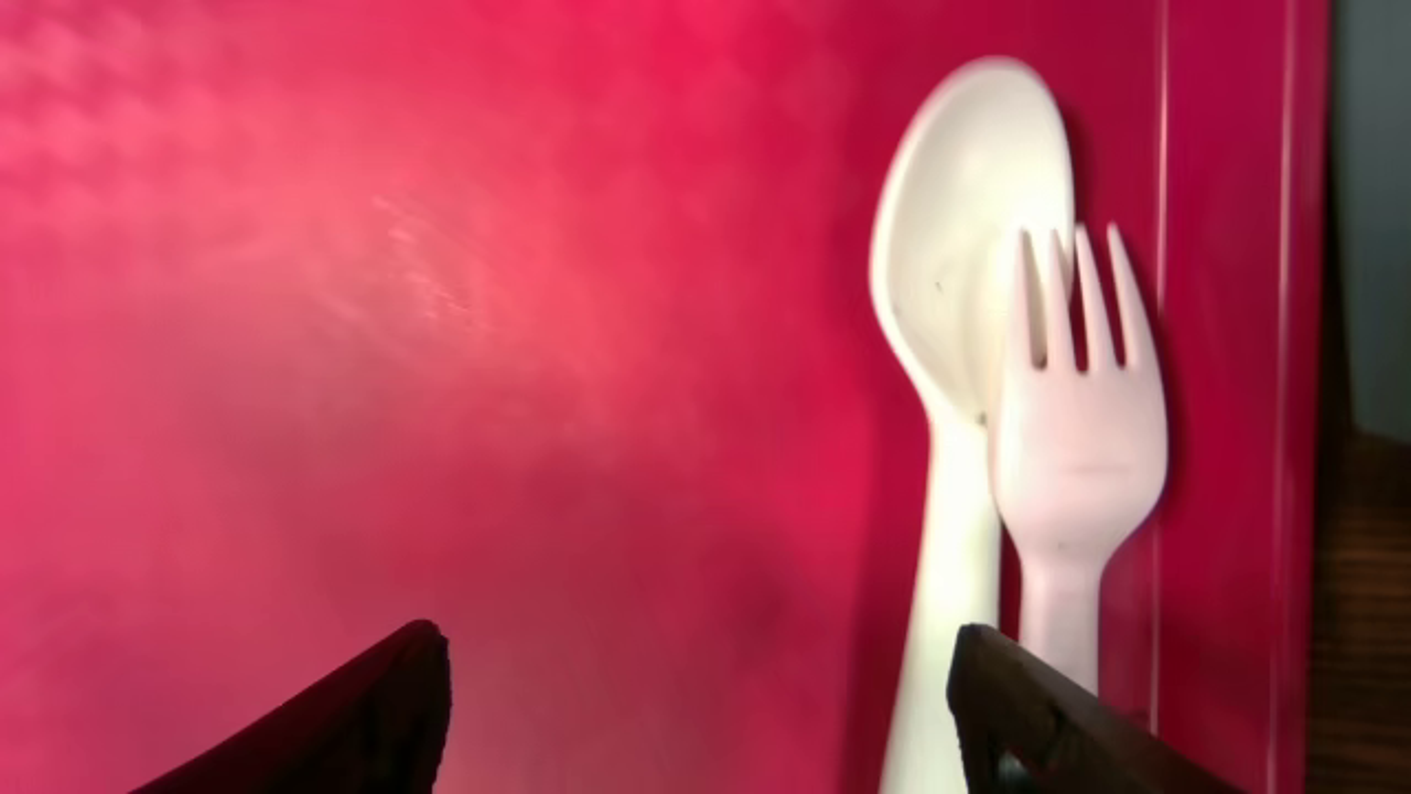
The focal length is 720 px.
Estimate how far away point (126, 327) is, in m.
0.164
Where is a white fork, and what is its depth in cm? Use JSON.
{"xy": [1074, 420], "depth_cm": 11.6}
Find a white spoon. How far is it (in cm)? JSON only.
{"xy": [982, 168], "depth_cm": 11.7}
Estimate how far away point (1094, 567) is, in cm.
11.8
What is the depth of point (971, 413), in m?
0.120
